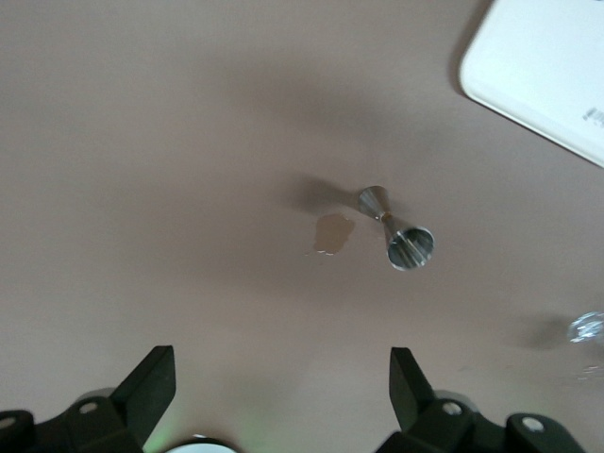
- How far must the end effector travel sideways and vertically to aim directly at the jigger at <410, 246> (centimeters)? Tell me briefly.
- Approximately 11.4 cm right and 2.8 cm up.
- Tell me how much farther the gripper must advance to line up with the jigger at <410, 246>. In centimeters, please. Answer in a sentence.
- I'd say 20.3 cm.
